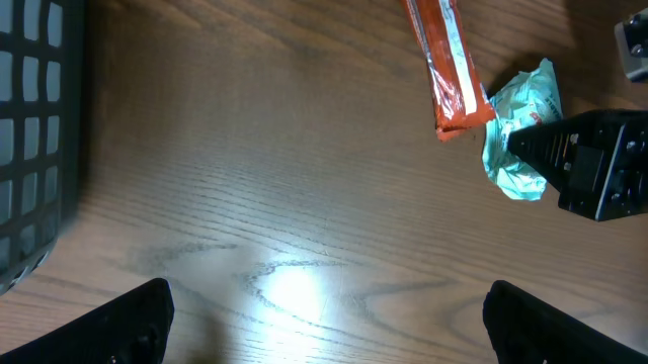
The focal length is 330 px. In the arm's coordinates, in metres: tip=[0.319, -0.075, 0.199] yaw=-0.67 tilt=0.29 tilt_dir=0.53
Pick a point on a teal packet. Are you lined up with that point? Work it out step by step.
Teal packet: at (524, 102)
Spot straight below the gripper: (300, 176)
Error right in the image ≈ 0.181 m
Error up in the image ≈ 0.067 m
Image right, in the arm's axes = (cos(yaw), sin(yaw)) = (cos(-0.67), sin(-0.67)) = (0.784, -0.621)
Image up, in the arm's axes = (-sin(yaw), cos(yaw)) = (0.621, 0.784)
Move = error right × image right + error up × image up = 0.181 × (0.784, -0.621) + 0.067 × (0.621, 0.784) = (0.184, -0.060) m
New position = tip + move = (0.319, -0.075) + (0.184, -0.060) = (0.503, -0.135) m
Length of the move = √(0.184² + (-0.060)²) = 0.194 m
Lined up (within 0.02 m)? 0.194 ≥ 0.02, so no
